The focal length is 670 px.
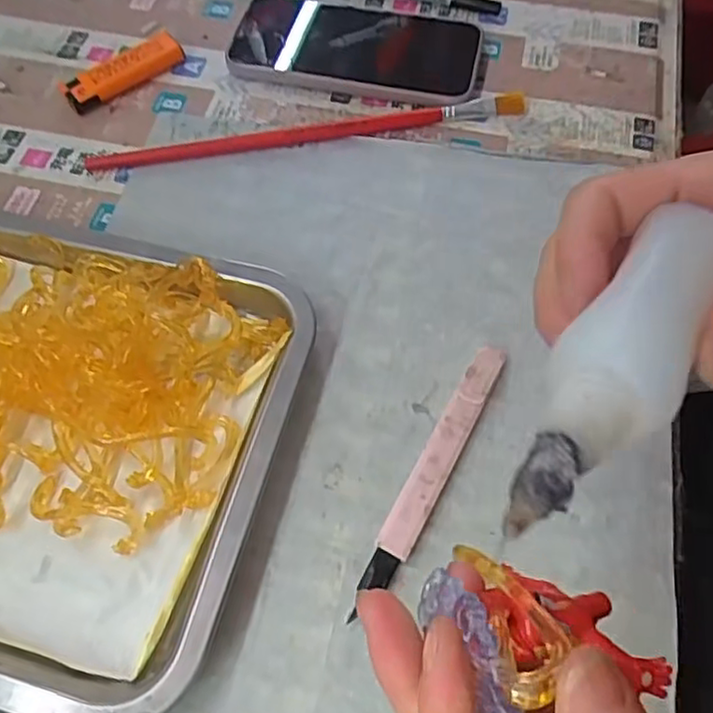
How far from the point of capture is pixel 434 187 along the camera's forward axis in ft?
1.280

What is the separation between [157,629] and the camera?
0.273 meters

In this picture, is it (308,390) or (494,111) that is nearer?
(308,390)

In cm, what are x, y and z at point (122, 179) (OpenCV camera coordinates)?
(-14.1, -10.7, 40.1)

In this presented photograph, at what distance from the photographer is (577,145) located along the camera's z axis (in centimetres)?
40.4

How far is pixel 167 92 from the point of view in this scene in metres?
0.439

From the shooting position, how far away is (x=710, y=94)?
156.7 centimetres

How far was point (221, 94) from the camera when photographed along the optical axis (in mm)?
437

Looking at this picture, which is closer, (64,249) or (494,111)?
(64,249)

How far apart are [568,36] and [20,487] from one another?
43.9cm

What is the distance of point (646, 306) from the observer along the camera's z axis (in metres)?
0.148

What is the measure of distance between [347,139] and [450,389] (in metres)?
0.182

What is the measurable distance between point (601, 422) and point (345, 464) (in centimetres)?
18.8

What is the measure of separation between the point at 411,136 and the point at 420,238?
3.11 inches

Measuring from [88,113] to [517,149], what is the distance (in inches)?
10.82

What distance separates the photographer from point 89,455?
304mm

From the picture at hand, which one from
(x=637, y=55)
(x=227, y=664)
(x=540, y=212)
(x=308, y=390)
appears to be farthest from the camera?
(x=637, y=55)

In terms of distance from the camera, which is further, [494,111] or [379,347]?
[494,111]

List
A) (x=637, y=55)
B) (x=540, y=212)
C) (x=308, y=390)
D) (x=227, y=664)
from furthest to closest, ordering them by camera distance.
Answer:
(x=637, y=55) → (x=540, y=212) → (x=308, y=390) → (x=227, y=664)

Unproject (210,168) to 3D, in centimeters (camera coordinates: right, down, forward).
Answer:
(-8.9, -11.4, 40.3)

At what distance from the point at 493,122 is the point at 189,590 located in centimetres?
32.0

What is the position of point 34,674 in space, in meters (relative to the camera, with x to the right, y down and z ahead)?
(-0.126, 0.124, 0.264)

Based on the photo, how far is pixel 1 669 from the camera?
260 mm
